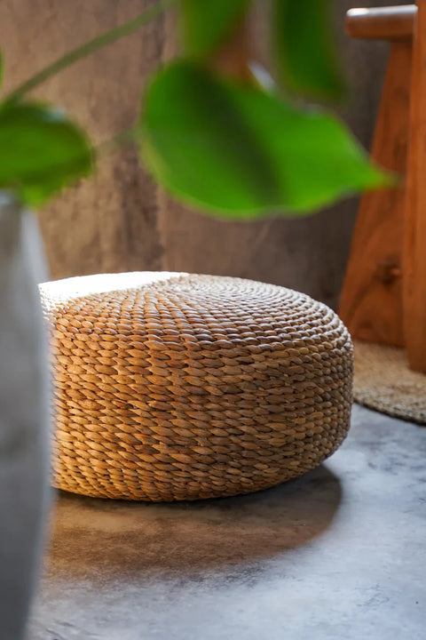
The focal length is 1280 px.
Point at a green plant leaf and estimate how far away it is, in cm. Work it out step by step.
Pixel: (246, 148)
Opposite edges: (141, 116), (388, 184)
Apparent span = √((388 − 141)² + (184 − 116)²) = 256 px
Actual span ≈ 16.2 cm
Distance from the camera = focal length × actual span ÷ apparent span = 1280 × 16.2 ÷ 256 = 81.0 cm
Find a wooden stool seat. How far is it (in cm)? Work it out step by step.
Pixel: (382, 22)
Opposite edges: (346, 25), (414, 20)
Apparent span = √((414 − 346)² + (25 − 20)²) = 68 px
Actual span ≈ 13.1 cm
Distance from the camera = focal length × actual span ÷ apparent span = 1280 × 13.1 ÷ 68 = 246.6 cm
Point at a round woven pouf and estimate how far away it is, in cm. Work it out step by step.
Pixel: (193, 384)
Opposite edges: (54, 384), (350, 387)
Apparent span = √((350 − 54)² + (387 − 384)²) = 296 px
Actual span ≈ 39.4 cm
Distance from the camera = focal length × actual span ÷ apparent span = 1280 × 39.4 ÷ 296 = 170.4 cm
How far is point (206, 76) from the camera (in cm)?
81.3
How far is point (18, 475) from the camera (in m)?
0.902
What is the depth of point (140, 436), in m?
1.665
